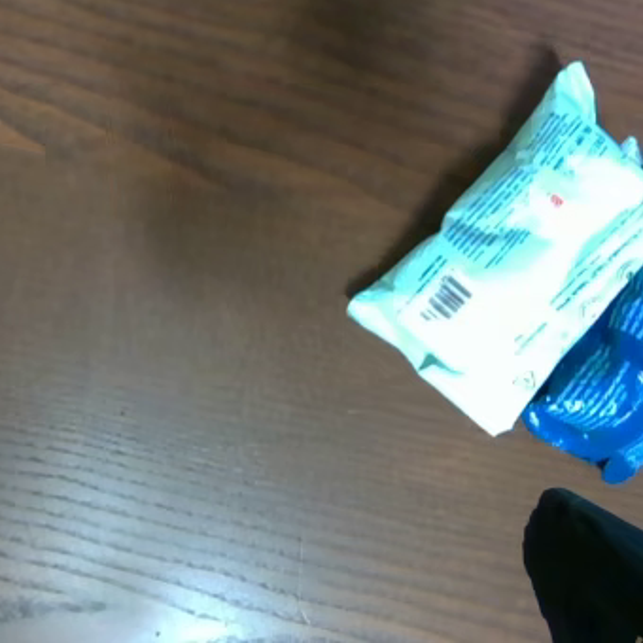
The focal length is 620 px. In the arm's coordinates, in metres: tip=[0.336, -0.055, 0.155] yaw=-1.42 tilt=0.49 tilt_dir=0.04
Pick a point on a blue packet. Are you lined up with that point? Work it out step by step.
Blue packet: pixel (611, 399)
Going straight down, the gripper lands at: (205, 395)
Error right in the image ~ 0.162 m
Error up in the image ~ 0.003 m
Image right, in the arm's axes = (cos(yaw), sin(yaw)) = (cos(-1.42), sin(-1.42)) = (0.150, -0.989)
Image up, in the arm's axes = (-sin(yaw), cos(yaw)) = (0.989, 0.150)
Move = error right * image right + error up * image up = 0.162 * (0.150, -0.989) + 0.003 * (0.989, 0.150) = (0.027, -0.160) m
New position = tip + move = (0.336, -0.055) + (0.027, -0.160) = (0.363, -0.215) m
Length of the move = sqrt(0.027**2 + (-0.160)**2) = 0.162 m
Lined up (within 0.02 m)? 0.162 >= 0.02, so no
